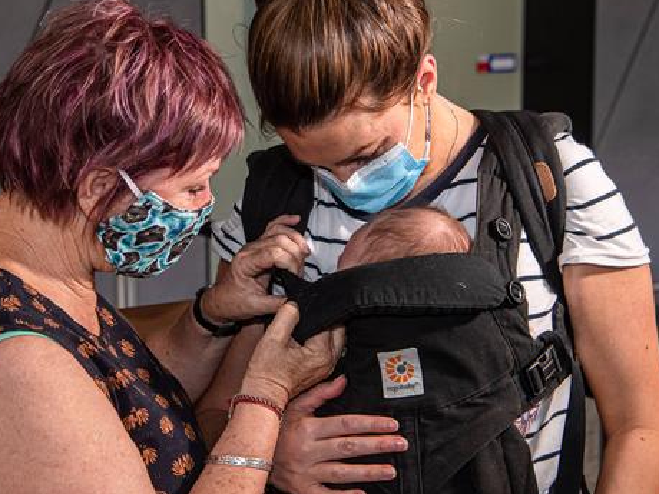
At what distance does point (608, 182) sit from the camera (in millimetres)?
1577

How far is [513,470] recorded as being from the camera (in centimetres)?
153

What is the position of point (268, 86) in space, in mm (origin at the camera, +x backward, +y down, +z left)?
(-1505, -223, 85)

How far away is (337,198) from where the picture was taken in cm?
171

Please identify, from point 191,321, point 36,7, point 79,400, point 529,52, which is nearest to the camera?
point 79,400

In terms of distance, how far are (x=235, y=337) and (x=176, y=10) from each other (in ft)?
7.15

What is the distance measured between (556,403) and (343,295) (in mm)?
398

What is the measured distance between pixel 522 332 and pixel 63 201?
2.16 ft

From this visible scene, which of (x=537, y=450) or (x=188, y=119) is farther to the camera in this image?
(x=537, y=450)

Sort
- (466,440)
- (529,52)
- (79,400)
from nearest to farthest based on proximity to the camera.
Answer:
(79,400), (466,440), (529,52)

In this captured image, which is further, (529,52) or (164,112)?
(529,52)

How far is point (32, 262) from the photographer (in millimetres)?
1425

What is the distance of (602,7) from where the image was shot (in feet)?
15.6

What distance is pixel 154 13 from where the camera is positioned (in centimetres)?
148

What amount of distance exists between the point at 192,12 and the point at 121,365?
2.52 meters

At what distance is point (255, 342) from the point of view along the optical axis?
183 cm

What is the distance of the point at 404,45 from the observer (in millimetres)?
1507

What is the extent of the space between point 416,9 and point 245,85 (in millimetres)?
2059

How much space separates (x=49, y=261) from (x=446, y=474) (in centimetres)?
62

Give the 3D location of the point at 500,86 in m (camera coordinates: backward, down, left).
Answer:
(-4.71, -0.69, -0.74)

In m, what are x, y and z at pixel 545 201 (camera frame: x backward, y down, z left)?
(-1.55, -0.07, -0.31)

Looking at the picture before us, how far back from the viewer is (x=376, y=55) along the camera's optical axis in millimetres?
1480
